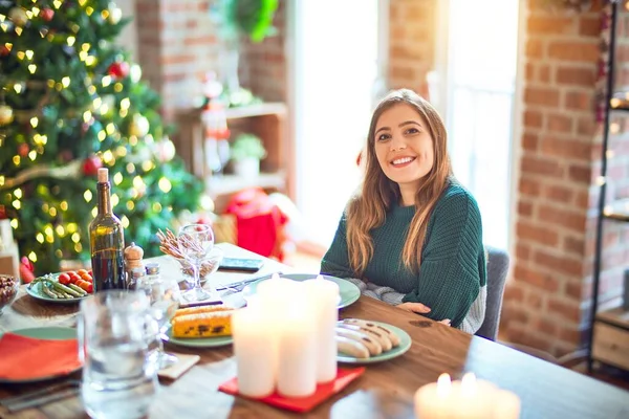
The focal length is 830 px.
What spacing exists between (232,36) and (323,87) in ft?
1.96

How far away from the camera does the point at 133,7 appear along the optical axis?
460cm

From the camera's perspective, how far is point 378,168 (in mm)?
2314

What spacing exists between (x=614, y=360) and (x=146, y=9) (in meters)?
2.96

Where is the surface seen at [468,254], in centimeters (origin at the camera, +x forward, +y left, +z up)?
(204, -38, -11)

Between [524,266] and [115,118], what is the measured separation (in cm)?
190

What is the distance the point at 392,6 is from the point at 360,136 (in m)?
0.79

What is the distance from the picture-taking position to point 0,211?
11.0 feet

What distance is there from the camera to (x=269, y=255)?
14.1ft

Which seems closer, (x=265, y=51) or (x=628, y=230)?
(x=628, y=230)

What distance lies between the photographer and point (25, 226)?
3486mm

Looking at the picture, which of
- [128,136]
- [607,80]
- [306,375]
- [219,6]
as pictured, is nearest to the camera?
[306,375]

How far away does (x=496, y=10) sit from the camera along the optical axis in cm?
368

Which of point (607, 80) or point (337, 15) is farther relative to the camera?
point (337, 15)

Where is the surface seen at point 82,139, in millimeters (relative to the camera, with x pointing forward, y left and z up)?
(3578, 995, 299)

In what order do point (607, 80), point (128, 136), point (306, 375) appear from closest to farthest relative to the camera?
point (306, 375) → point (607, 80) → point (128, 136)

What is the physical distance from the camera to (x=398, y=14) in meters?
4.08

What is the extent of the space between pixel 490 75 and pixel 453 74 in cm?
21

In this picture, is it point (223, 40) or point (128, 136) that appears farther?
point (223, 40)

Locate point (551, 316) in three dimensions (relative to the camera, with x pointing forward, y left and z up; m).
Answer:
(3.52, -1.00, -0.45)

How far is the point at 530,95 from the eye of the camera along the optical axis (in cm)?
349

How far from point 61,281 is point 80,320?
1.92 ft

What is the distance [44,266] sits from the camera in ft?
11.6
